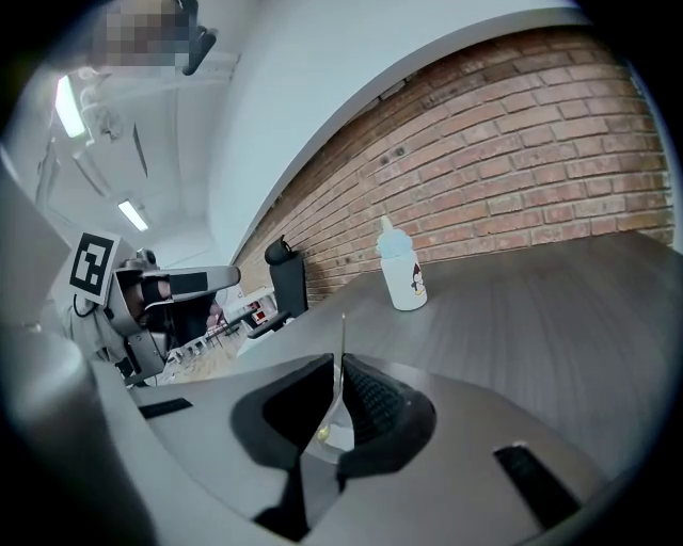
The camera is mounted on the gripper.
the spot at (356, 295) camera depth: 59 cm
the spot at (324, 349) to the spot at (254, 214) straight line: 127 cm
the spot at (356, 295) / the spot at (218, 256) distance: 426 cm
proximity winner the spot at (324, 349) vs the spot at (254, 214): the spot at (324, 349)
the spot at (425, 210) z distance from camera: 53 cm
the spot at (218, 256) camera range: 348 cm
